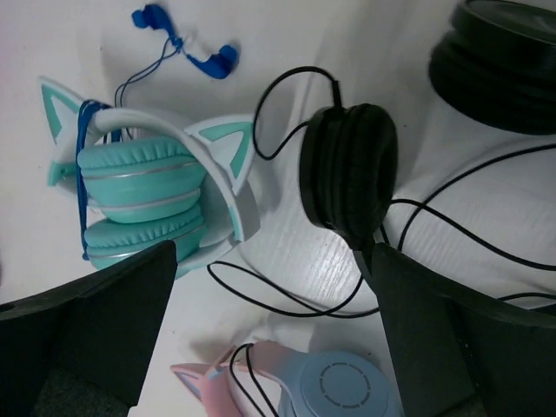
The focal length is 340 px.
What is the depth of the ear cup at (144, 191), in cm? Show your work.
Physical size ≈ 5.0 cm
Edges: (137, 140), (149, 220)
Size in the image = sqrt((149 - 137)^2 + (220 - 140)^2) = 81 px
Distance from the camera = focal length * physical size / size in the image = 340 * 5.0 / 81 = 21.0 cm
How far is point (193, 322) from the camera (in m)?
0.333
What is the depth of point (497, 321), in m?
0.066
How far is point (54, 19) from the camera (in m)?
0.281
